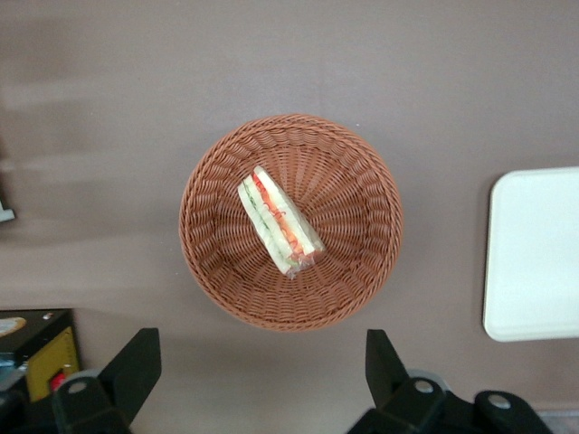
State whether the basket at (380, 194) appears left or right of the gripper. Easy: right.
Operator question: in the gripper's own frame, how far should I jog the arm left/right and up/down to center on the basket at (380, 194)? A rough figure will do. Move 0.13 m to the right and 0.04 m up.
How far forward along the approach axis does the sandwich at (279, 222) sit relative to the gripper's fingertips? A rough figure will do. Looks like 0.26 m.
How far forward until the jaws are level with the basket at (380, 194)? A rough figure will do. About 0.31 m along the axis.
